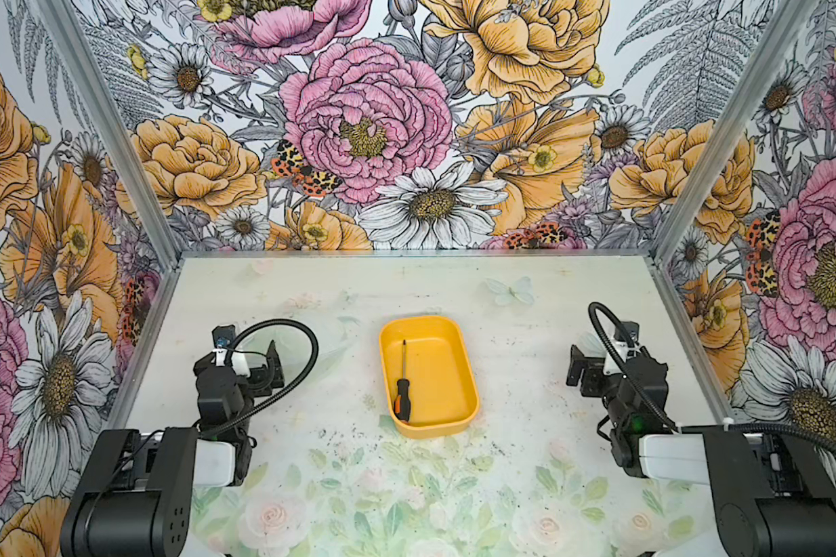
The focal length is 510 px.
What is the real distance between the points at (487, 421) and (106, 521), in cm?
66.2
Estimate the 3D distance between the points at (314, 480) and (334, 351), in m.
0.276
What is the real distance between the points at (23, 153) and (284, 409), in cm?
59.0
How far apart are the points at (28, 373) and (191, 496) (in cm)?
46.3
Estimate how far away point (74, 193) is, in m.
0.915
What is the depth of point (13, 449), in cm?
76.3
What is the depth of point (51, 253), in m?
0.844
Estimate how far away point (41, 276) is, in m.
0.821
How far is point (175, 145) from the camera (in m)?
1.057
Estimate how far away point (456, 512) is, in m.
0.857
